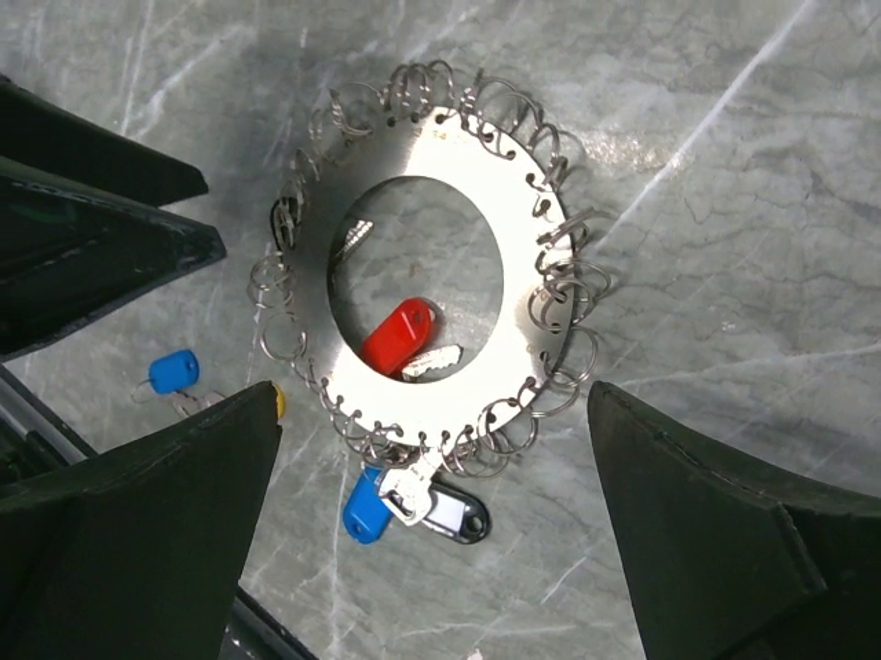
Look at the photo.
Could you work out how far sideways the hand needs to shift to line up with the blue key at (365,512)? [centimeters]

3.5 cm left

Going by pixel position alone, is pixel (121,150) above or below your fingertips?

Above

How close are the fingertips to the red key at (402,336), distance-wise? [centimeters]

Approximately 8.5 cm

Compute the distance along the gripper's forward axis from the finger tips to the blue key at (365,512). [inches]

Approximately 0.6 in

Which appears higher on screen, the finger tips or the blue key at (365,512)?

The finger tips

